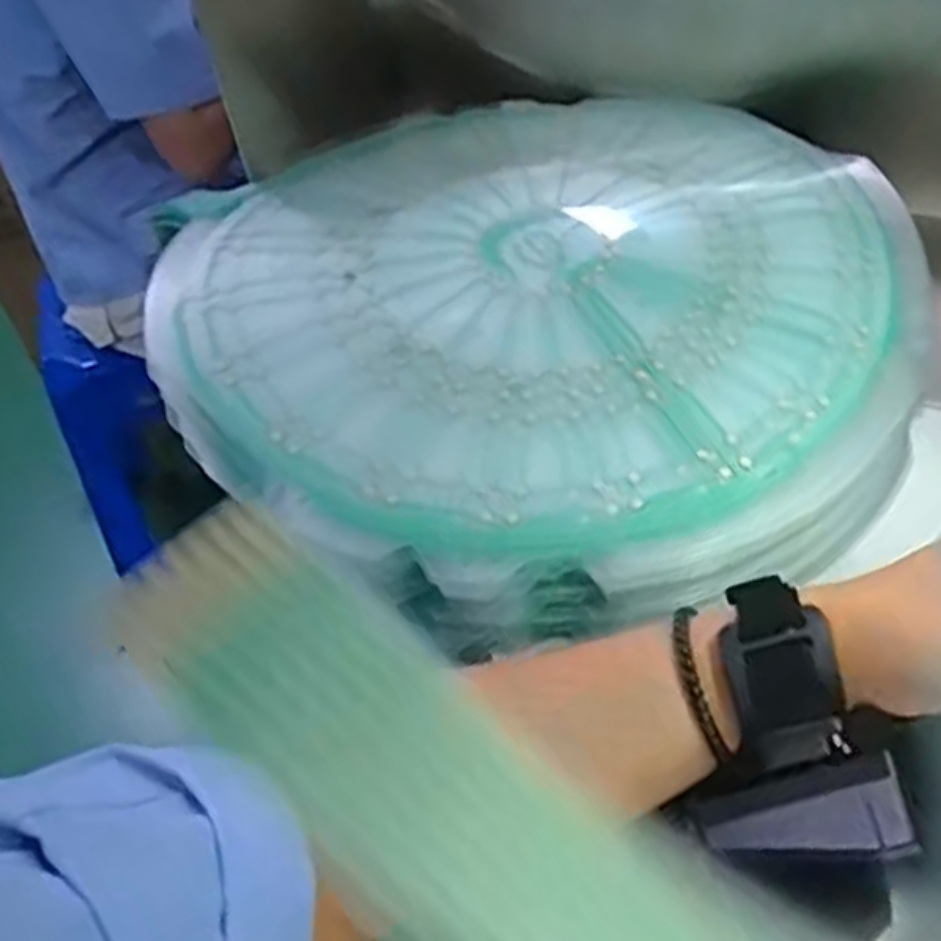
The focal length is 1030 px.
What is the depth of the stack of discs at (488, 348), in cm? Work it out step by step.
Endpoints: (145, 358), (929, 358)
Real size ~ 39.8 cm
Size in the image = 929 - 145 = 784 px
Depth = focal length * real size / size in the image = 1030 * 39.8 / 784 = 52.3 cm
